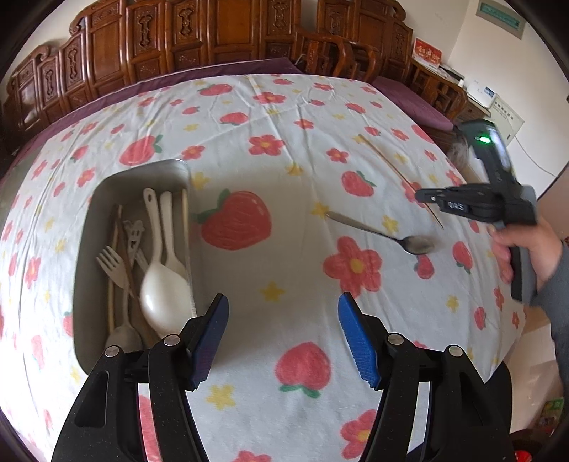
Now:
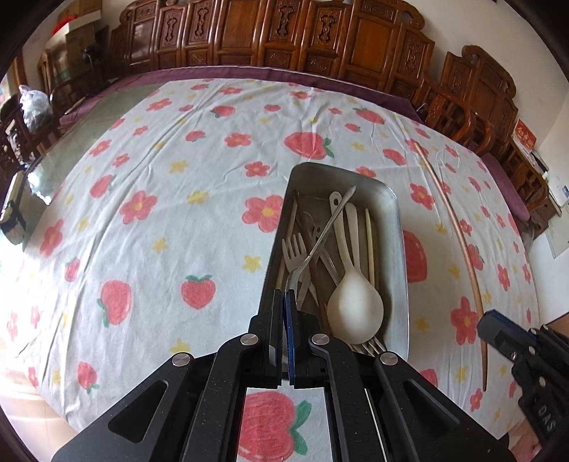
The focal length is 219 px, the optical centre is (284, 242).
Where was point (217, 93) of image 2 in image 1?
[78, 136]
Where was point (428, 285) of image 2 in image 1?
[275, 241]
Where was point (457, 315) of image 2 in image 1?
[335, 262]
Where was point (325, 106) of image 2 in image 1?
[167, 102]
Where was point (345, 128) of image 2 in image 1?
[182, 115]
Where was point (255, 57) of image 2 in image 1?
[127, 76]
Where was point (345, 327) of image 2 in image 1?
[155, 322]
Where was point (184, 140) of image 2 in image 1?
[53, 197]
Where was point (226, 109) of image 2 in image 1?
[81, 151]
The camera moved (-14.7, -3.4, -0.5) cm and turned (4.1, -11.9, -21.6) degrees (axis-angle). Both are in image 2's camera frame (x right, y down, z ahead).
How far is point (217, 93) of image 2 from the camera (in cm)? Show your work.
Same point in image 1: (78, 136)
Lens distortion: too large to triangulate
Depth by eye ≈ 42.0 cm
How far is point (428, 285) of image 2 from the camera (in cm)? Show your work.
Same point in image 1: (275, 241)
Lens distortion: too large to triangulate
Depth by eye ≈ 22.9 cm
